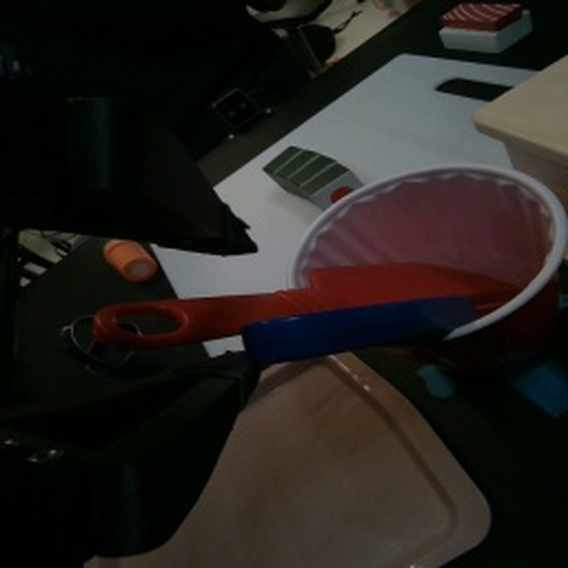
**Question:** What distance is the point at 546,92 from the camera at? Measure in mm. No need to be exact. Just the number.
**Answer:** 176

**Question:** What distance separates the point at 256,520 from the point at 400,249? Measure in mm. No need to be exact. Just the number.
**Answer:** 201

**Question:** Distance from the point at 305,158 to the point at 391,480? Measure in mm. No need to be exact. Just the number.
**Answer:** 290

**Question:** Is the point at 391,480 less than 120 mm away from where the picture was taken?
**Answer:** No

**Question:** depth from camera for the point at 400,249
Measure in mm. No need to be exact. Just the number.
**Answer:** 225

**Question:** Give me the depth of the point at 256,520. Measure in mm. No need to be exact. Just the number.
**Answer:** 241

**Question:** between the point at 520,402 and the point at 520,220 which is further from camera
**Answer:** point at 520,402

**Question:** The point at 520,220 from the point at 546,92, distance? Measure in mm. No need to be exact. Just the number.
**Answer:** 67

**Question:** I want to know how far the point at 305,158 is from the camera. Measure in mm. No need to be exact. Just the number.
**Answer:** 354

